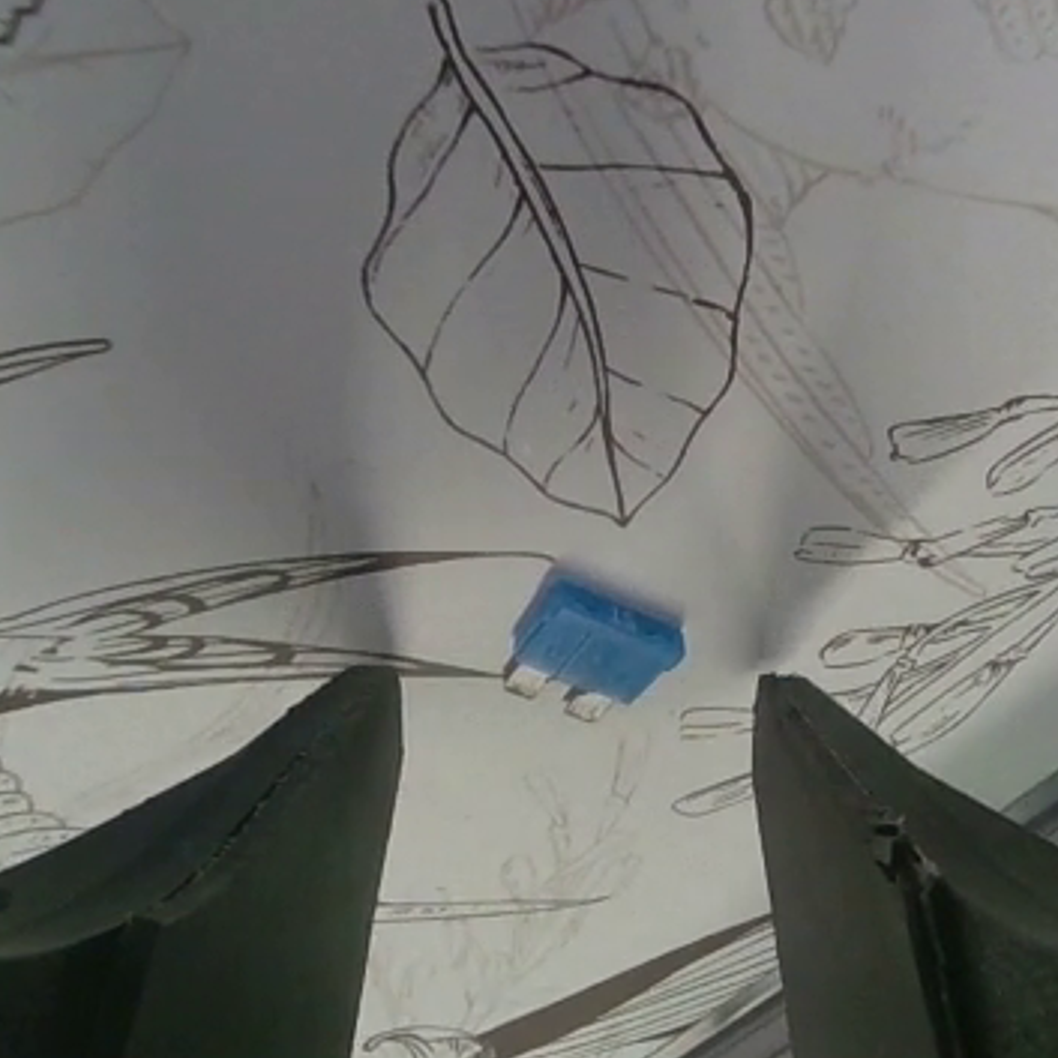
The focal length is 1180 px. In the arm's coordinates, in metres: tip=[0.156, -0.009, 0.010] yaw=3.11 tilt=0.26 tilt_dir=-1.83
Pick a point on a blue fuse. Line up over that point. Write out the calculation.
Blue fuse: pixel (579, 639)
Going straight down, the gripper lands at: (547, 670)
Error right in the image ≈ 0.005 m
Error up in the image ≈ 0.005 m
Image right, in the arm's axes = (cos(yaw), sin(yaw)) = (cos(3.11), sin(3.11)) = (-1.000, 0.032)
Image up, in the arm's axes = (-sin(yaw), cos(yaw)) = (-0.032, -1.000)
Move = error right × image right + error up × image up = 0.005 × (-1.000, 0.032) + 0.005 × (-0.032, -1.000) = (-0.005, -0.005) m
Target = tip + move = (0.156, -0.009) + (-0.005, -0.005) = (0.151, -0.014) m
Length of the move = √((-0.005)² + (-0.005)²) = 0.007 m
Lined up before the move (within 0.02 m)? 0.007 < 0.02, so yes
